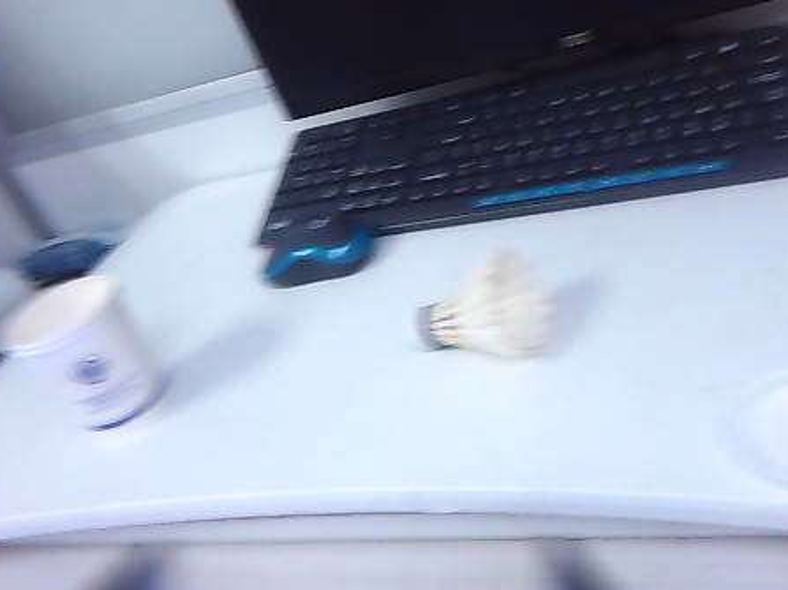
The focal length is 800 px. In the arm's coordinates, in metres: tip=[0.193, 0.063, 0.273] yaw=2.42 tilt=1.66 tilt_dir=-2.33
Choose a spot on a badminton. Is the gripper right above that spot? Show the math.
Badminton: at (487, 309)
Spot straight below the gripper: below the picture
Offset right in the picture ≈ -0.024 m
Offset up in the picture ≈ 0.318 m
Picture right, in the arm's axes = (cos(yaw), sin(yaw)) = (cos(2.42), sin(2.42)) = (-0.751, 0.661)
Picture up, in the arm's axes = (-sin(yaw), cos(yaw)) = (-0.661, -0.751)
Move = offset right × picture right + offset up × picture up = -0.024 × (-0.751, 0.661) + 0.318 × (-0.661, -0.751) = (-0.192, -0.255) m
Target = tip + move = (0.193, 0.063) + (-0.192, -0.255) = (0.001, -0.192) m
Length of the move = √((-0.192)² + (-0.255)²) = 0.319 m
Lined up (within 0.02 m)? 0.319 ≥ 0.02, so no
